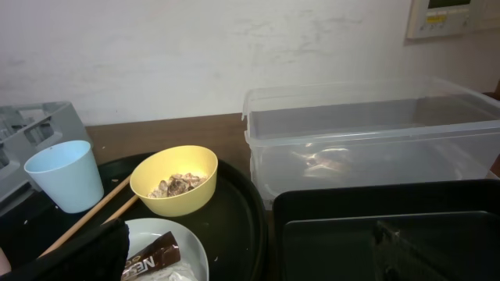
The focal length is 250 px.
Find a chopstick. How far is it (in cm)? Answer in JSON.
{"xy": [106, 199], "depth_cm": 37.0}
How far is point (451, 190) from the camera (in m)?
0.293
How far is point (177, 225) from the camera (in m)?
0.292
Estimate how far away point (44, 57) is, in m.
0.570
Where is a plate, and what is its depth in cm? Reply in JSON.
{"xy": [146, 229], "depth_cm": 30.3}
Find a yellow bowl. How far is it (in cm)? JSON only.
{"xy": [186, 159], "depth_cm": 39.6}
